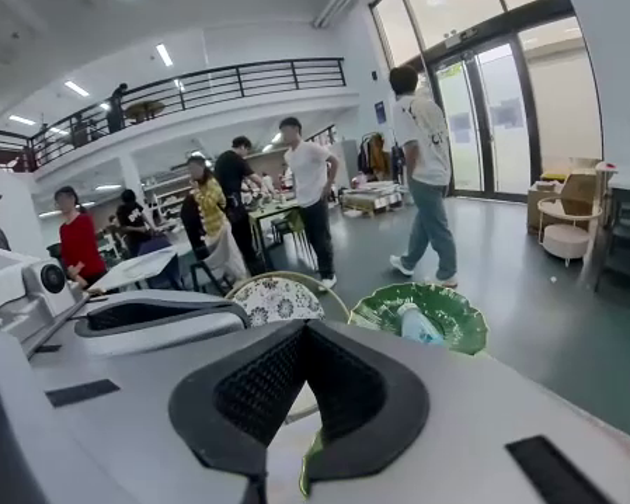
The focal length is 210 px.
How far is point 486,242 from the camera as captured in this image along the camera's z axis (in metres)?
1.962

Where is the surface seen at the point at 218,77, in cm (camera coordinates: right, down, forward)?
(-196.7, -342.4, 316.0)

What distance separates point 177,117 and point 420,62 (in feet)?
15.313

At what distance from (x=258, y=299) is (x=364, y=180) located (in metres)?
3.852

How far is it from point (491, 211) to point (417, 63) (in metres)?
2.920

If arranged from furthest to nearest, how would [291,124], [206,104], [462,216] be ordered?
[206,104], [462,216], [291,124]

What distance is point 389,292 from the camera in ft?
1.047

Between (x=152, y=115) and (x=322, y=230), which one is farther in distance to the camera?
(x=152, y=115)

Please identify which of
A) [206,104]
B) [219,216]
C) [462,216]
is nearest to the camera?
[219,216]

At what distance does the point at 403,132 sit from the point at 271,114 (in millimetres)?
3530

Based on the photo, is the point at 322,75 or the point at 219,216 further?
the point at 322,75

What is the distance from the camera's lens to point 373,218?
11.837 ft

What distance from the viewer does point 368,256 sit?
97.32 inches

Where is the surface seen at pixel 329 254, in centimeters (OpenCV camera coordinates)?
(13.6, 3.0, 208.5)

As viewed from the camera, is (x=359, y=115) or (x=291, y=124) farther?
(x=359, y=115)

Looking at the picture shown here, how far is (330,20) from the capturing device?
322.9cm

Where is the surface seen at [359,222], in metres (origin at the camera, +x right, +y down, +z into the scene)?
(0.779, -0.499, 3.623)

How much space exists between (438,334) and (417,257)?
5.615 ft

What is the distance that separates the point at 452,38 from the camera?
1956 millimetres

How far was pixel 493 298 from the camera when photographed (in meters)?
1.327

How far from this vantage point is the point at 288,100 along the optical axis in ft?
12.135

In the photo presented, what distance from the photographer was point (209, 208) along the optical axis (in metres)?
1.877

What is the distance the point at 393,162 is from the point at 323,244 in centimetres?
276.3
